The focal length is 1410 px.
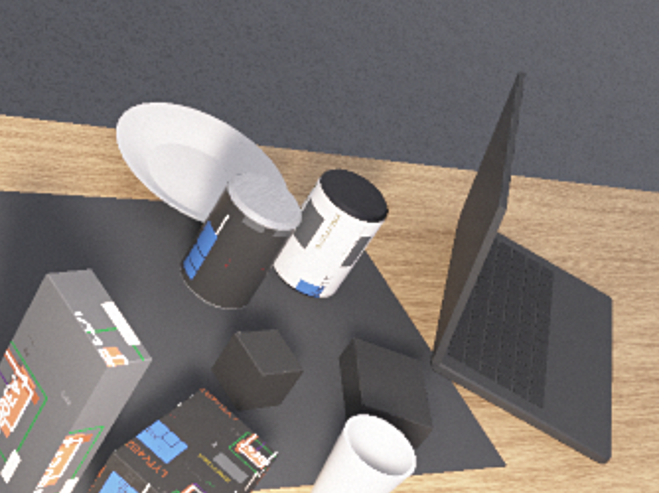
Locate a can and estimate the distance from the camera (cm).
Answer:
[332, 233], 133.4 cm

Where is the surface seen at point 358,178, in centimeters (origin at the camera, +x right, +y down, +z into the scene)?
(2.7, -6.5, 137.1)

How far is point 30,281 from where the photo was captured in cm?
119.4

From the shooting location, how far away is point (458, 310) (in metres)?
1.35

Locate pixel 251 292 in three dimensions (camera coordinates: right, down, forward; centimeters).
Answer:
(-7.2, 4.2, 129.7)

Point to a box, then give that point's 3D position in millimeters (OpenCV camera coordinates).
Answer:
[180,478], at (-109, 169, 1022)

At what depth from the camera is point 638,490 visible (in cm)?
142.1

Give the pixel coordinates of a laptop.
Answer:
[523,316]

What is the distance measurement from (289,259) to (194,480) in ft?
1.24

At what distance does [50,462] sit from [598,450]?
0.64 meters

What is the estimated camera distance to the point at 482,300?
1.51 metres

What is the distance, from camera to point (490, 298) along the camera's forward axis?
1527mm

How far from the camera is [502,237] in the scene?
5.389ft

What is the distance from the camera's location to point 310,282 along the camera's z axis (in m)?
1.37

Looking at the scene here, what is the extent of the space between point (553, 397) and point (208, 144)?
1.448 ft

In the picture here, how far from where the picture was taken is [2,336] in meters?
1.13
